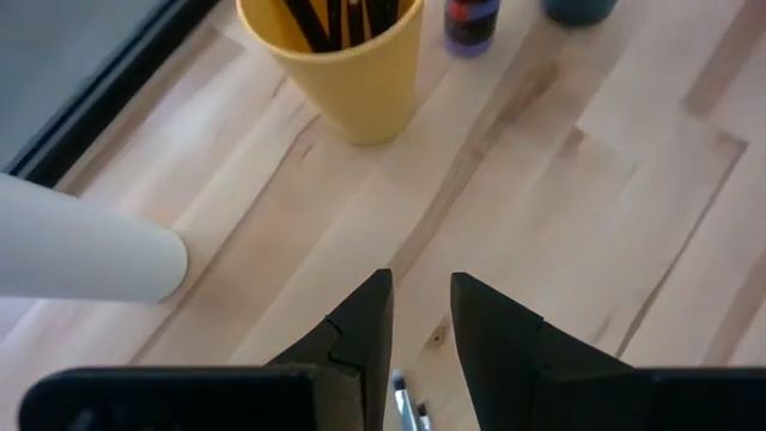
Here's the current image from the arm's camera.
jaw tips to the white bottle at (83, 250) forward along the gripper's pointing direction (metres)	0.063
the white bottle at (83, 250) L-R distance from jaws (metres)	left by 0.149
